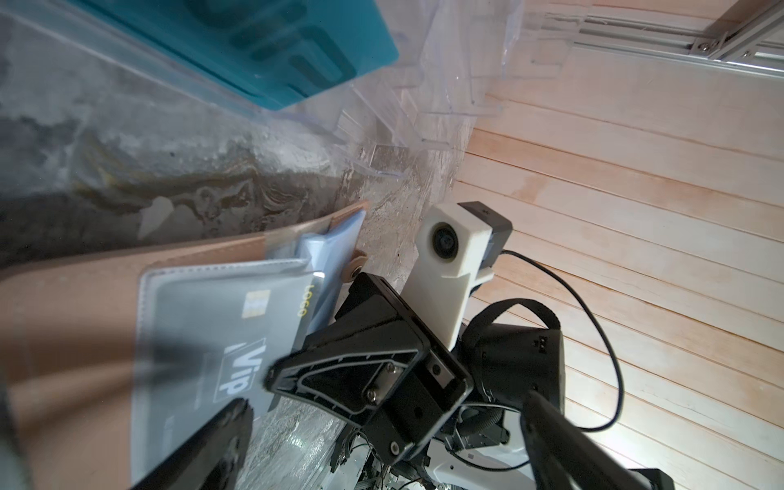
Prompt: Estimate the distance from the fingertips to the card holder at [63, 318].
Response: approx. 3.5 inches

